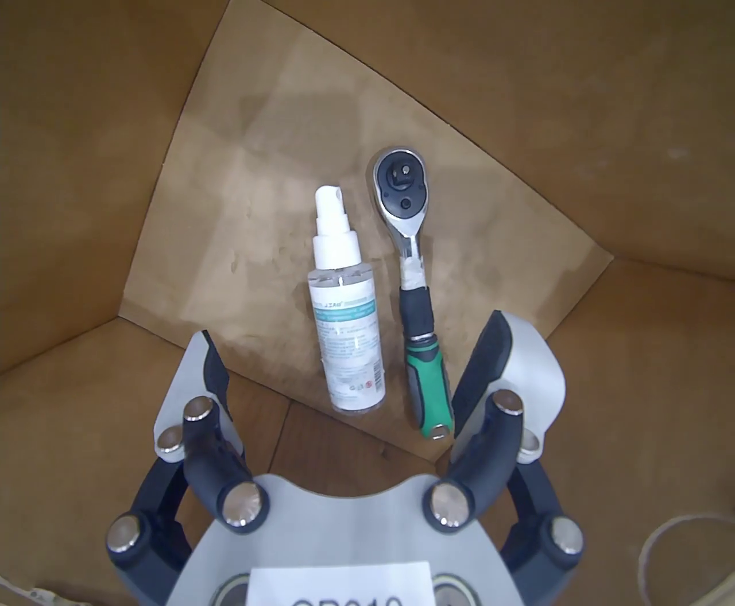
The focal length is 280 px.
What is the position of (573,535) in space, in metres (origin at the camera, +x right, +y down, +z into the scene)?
(0.051, 0.056, 0.062)

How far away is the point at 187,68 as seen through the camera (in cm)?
13.5

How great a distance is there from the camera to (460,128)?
0.157 metres

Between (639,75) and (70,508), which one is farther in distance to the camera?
(70,508)

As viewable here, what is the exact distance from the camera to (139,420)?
15.1cm

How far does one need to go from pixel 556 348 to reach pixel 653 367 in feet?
0.203

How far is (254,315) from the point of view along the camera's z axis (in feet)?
0.657

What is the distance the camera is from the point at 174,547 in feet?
0.212

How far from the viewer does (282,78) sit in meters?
0.151

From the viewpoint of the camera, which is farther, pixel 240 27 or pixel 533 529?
pixel 240 27

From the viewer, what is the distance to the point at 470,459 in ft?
0.221

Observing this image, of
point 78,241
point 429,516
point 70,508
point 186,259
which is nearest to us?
point 429,516

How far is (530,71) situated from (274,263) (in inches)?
6.42

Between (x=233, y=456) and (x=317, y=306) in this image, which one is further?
(x=317, y=306)

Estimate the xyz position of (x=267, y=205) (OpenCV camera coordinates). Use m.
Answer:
(-0.061, -0.061, 0.174)

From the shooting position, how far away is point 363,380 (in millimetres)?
175

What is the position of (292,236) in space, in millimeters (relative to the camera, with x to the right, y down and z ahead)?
(-47, -42, 181)

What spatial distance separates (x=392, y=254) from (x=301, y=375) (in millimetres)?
117

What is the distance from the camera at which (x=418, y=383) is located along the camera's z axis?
7.81 inches

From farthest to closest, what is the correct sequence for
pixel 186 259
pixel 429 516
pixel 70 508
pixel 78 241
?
pixel 186 259
pixel 78 241
pixel 70 508
pixel 429 516

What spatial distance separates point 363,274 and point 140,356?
0.531ft

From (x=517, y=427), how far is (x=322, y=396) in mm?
177

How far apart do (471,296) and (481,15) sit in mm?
155
